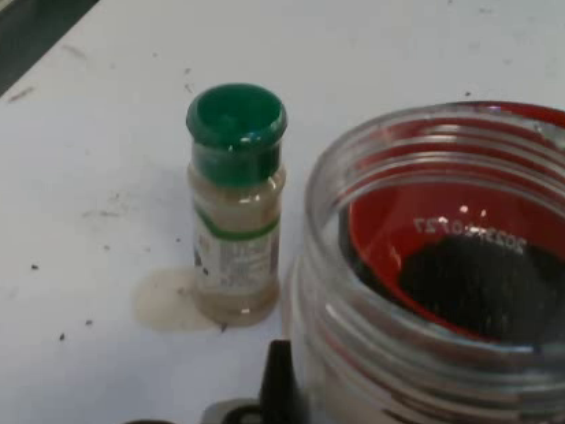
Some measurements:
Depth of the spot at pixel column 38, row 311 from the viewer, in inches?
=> 14.6in
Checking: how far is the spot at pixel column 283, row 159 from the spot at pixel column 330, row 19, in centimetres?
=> 16.2cm
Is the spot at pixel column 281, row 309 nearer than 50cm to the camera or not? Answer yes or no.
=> yes
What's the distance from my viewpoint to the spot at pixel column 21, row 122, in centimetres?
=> 47.9cm
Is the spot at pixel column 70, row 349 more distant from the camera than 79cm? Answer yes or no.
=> no
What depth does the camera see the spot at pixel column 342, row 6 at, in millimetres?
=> 594mm
